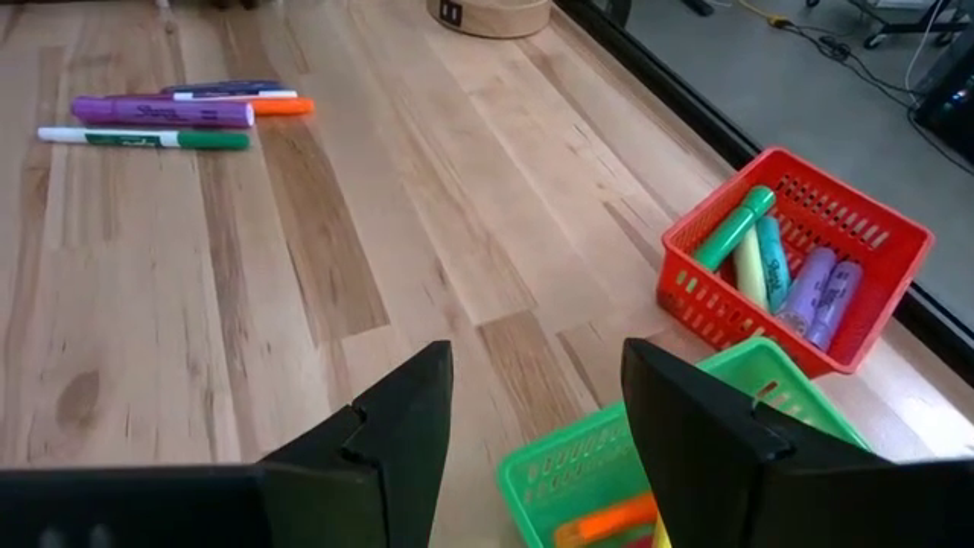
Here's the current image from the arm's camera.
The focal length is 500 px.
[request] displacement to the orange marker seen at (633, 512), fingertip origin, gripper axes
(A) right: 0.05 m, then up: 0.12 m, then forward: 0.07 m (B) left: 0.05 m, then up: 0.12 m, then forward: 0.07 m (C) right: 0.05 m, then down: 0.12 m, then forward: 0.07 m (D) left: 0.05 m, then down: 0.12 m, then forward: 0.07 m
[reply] C
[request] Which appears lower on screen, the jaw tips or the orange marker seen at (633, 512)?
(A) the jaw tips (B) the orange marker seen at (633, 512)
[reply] B
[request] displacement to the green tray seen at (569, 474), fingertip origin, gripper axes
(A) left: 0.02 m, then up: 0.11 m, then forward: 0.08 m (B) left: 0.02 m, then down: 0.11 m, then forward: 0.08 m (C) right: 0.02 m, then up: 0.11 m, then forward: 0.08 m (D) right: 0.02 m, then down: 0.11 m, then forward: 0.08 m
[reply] D
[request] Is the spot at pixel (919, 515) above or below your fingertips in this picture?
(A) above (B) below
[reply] B
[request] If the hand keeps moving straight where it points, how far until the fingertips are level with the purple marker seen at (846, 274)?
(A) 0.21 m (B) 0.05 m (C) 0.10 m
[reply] A
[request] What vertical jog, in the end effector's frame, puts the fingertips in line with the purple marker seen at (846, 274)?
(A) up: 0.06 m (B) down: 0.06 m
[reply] B
